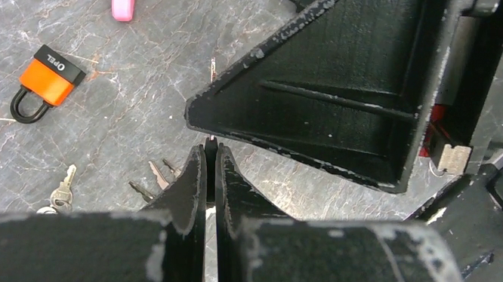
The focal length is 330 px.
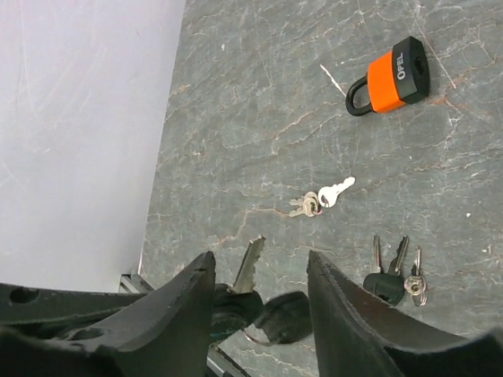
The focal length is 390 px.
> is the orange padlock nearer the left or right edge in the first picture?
left
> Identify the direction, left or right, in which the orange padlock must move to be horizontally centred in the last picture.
left
